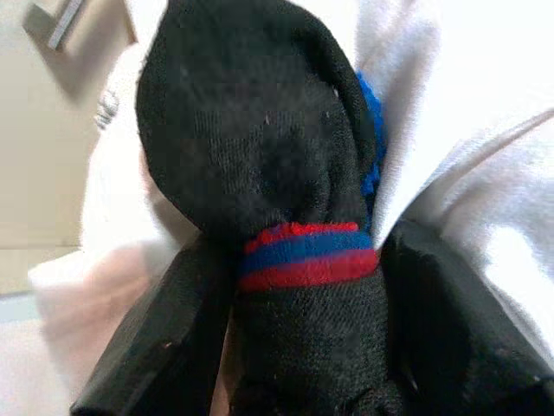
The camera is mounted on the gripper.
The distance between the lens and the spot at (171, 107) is 7 cm.
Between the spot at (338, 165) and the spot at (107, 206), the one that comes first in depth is the spot at (338, 165).
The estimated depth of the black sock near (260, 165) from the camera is 7 cm.
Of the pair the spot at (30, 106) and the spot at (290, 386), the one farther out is the spot at (30, 106).
